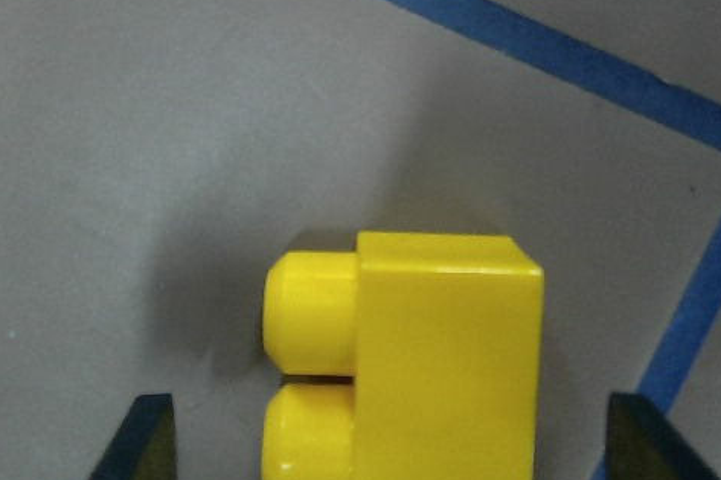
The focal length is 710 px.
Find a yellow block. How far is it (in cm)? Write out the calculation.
Location: (422, 316)
Opposite edges: (283, 371), (536, 374)
Size in the image = sqrt((536 - 283)^2 + (374 - 371)^2) = 253 px
True size ≈ 5.4 cm
Distance = focal length * true size / size in the image = 710 * 5.4 / 253 = 15.2 cm
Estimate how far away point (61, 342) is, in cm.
17.6
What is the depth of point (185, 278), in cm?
17.5
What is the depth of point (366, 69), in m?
0.170
